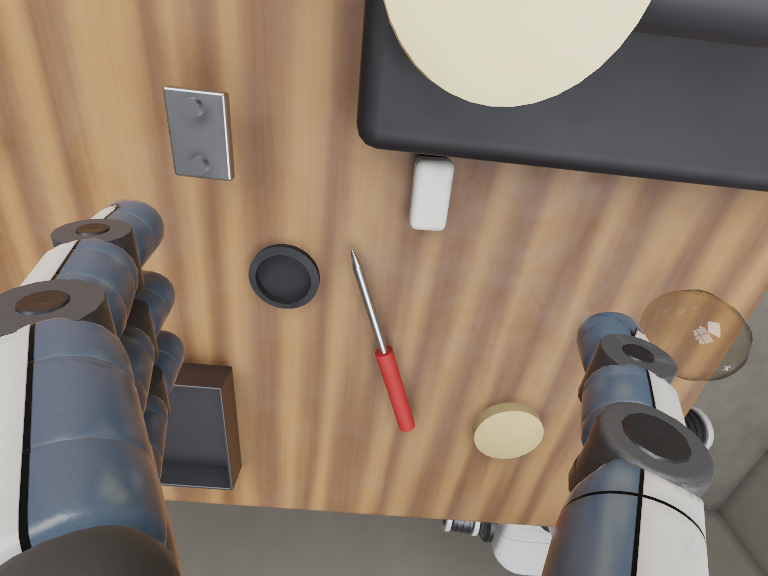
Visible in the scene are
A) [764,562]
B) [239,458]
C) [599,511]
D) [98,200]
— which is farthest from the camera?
[764,562]

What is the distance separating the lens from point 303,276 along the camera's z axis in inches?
13.04

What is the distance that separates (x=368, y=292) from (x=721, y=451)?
6.267 feet

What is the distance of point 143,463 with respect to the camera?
50 mm

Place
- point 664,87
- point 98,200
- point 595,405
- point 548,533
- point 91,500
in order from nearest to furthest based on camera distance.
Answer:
point 91,500 → point 595,405 → point 664,87 → point 98,200 → point 548,533

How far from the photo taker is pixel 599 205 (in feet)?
0.988

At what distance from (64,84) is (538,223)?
0.336 metres

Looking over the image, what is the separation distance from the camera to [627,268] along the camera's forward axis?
326 millimetres

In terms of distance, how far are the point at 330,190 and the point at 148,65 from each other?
0.136 m

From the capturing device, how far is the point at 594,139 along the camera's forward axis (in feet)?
0.805

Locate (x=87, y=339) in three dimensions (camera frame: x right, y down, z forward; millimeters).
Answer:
(-45, 8, 62)

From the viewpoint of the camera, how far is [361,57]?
236 millimetres

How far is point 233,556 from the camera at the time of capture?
1.399 m

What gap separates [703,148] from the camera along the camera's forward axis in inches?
9.74

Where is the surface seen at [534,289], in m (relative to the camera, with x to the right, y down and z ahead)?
(0.124, 0.001, 0.336)

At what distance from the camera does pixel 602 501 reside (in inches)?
2.83

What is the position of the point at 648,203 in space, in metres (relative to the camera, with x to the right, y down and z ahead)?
(0.194, -0.062, 0.300)

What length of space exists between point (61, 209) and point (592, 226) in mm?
399

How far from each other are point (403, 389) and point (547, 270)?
16.3 centimetres

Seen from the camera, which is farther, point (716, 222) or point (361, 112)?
point (716, 222)

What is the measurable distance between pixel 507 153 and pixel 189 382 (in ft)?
1.023

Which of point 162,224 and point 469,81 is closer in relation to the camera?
point 162,224

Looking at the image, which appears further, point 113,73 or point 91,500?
point 113,73
